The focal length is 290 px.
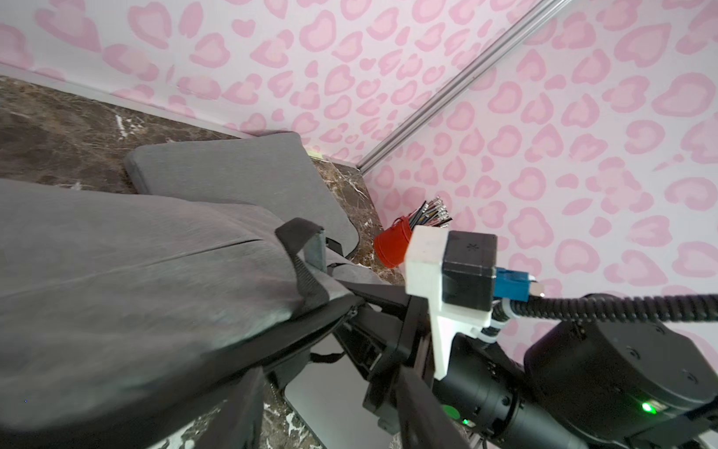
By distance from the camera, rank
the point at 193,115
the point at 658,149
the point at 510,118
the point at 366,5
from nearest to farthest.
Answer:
the point at 366,5
the point at 193,115
the point at 658,149
the point at 510,118

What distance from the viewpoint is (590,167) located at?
2.148 ft

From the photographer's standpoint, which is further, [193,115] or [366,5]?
[193,115]

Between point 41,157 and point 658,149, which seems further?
point 658,149

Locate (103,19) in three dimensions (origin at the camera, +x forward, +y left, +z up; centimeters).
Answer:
(36.2, 34.9, 26.4)

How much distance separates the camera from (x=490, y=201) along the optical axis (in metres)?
0.765

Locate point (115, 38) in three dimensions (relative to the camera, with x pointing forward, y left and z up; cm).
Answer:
(38.7, 35.3, 25.4)

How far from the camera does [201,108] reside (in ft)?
1.803

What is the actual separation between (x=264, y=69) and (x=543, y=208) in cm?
65.6

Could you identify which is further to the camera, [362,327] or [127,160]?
[127,160]

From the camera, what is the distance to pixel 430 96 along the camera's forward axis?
2.658 ft

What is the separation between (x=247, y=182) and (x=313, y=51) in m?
0.266

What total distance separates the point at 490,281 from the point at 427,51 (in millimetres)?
648

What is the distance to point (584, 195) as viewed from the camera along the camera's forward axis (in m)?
0.661

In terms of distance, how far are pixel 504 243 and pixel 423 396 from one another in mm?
740

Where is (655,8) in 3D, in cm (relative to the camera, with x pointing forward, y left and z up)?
(60.0, -55.1, 38.1)

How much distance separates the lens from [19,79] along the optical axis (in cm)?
34.6

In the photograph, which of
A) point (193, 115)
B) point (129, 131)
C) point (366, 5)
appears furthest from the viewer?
point (193, 115)

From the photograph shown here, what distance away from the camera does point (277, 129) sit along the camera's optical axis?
2.254 ft

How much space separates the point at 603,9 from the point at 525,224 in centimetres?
43.2

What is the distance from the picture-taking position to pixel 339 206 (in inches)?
27.40

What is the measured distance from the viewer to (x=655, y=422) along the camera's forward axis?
16.9 centimetres

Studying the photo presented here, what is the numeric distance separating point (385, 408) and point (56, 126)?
0.509 m
